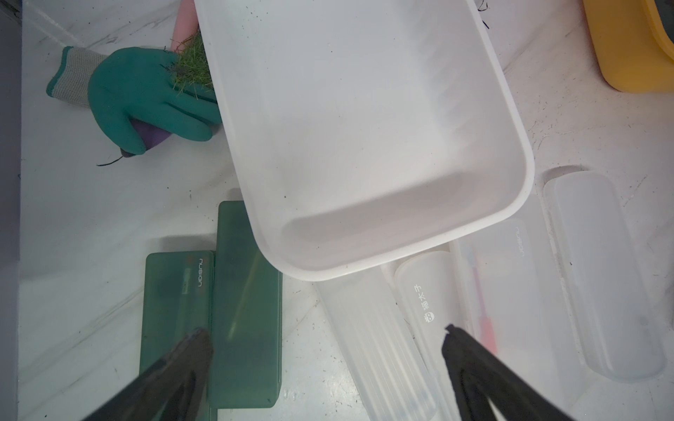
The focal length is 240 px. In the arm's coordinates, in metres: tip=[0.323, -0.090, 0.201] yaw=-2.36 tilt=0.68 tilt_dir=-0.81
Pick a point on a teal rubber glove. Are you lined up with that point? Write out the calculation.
Teal rubber glove: at (132, 91)
Going straight down, the gripper lands at: (329, 289)
Error right in the picture ≈ -0.234 m
Error up in the picture ≈ 0.214 m
Picture right, in the arm's axes = (cos(yaw), sin(yaw)) = (cos(-2.36), sin(-2.36)) = (-0.710, -0.704)
Picture up, in the arm's axes = (-sin(yaw), cos(yaw)) = (0.704, -0.710)
Move = error right × picture right + error up × picture up = -0.234 × (-0.710, -0.704) + 0.214 × (0.704, -0.710) = (0.317, 0.013) m
Goal = tip + move = (0.323, -0.090) + (0.317, 0.013) = (0.640, -0.077) m
Distance to move = √(0.317² + 0.013²) = 0.317 m
Lined up (within 0.02 m)? 0.317 ≥ 0.02, so no
